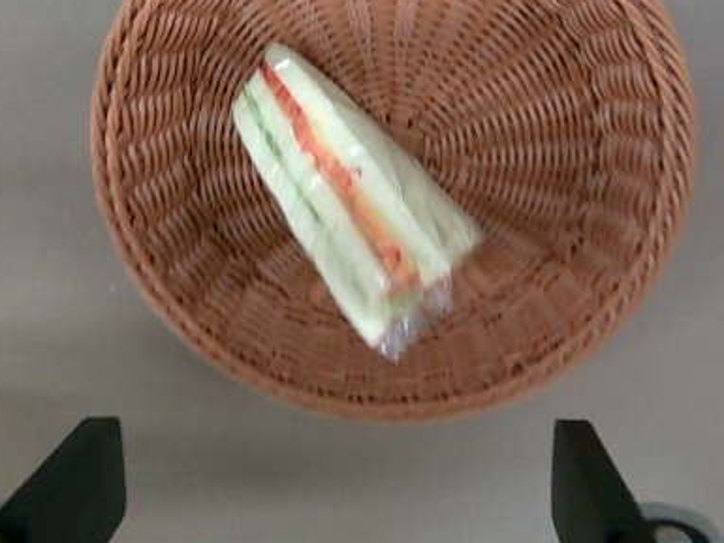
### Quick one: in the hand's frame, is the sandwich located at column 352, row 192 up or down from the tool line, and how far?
Up 2.8cm.

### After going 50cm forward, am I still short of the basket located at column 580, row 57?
No.

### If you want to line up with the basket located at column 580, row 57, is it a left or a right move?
Right.

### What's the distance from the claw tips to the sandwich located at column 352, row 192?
About 16.3cm.

